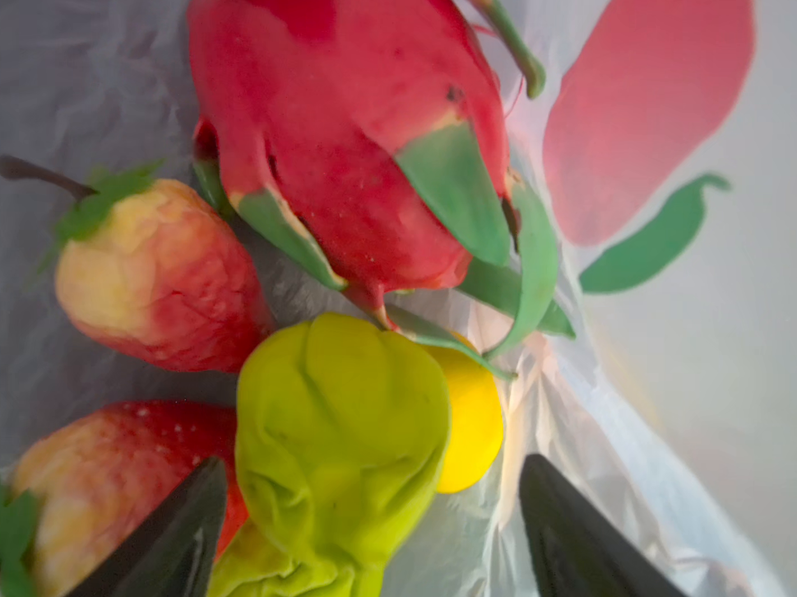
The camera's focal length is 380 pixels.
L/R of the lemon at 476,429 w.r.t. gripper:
Right.
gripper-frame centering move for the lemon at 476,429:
Right by 4.7 cm and down by 4.6 cm.
